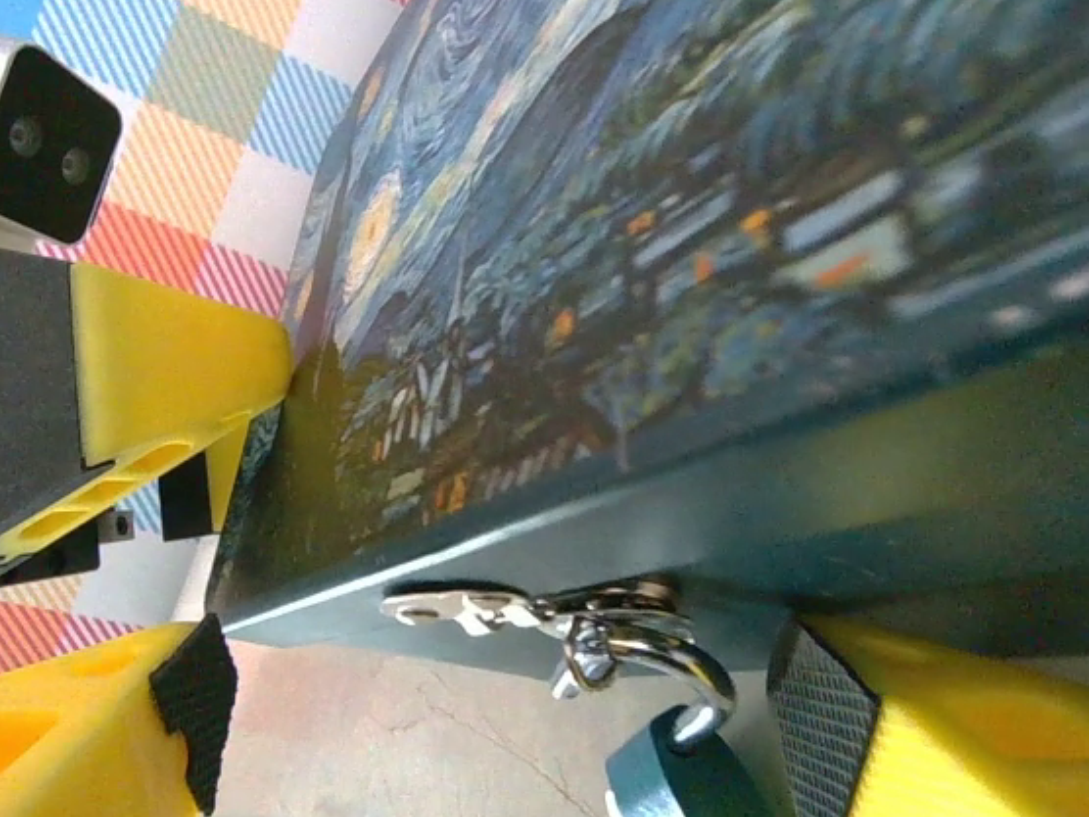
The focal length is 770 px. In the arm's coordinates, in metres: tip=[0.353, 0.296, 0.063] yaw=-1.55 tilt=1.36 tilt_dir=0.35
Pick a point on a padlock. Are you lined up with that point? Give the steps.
Padlock: at (670, 788)
Going straight down, the gripper lands at: (565, 675)
Error right in the picture ≈ -0.009 m (measured parallel to the ground, though from here the point appears right of the landing spot)
Error up in the picture ≈ -0.008 m
Picture right, in the arm's axes = (cos(yaw), sin(yaw)) = (cos(-1.55), sin(-1.55)) = (0.021, -1.000)
Picture up, in the arm's axes = (-sin(yaw), cos(yaw)) = (1.000, 0.021)
Move = error right × picture right + error up × picture up = -0.009 × (0.021, -1.000) + (-0.008) × (1.000, 0.021) = (-0.008, 0.009) m
New position = tip + move = (0.353, 0.296) + (-0.008, 0.009) = (0.345, 0.305) m
Distance to move = √((-0.008)² + 0.009²) = 0.012 m
Lined up (within 0.02 m)? 0.012 < 0.02, so yes
